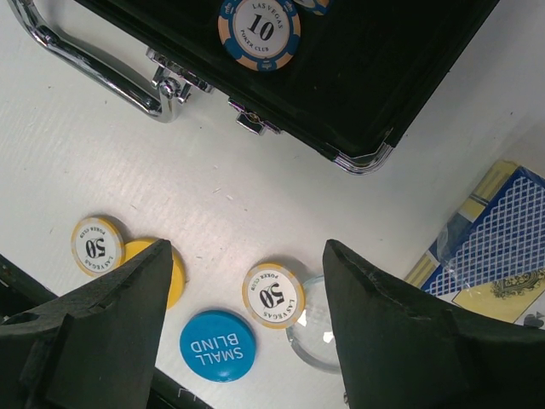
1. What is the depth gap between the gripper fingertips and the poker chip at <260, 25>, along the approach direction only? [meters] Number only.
0.089
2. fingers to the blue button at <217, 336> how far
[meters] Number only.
0.110
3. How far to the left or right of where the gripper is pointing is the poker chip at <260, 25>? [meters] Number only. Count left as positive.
-0.006
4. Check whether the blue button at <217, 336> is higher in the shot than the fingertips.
no
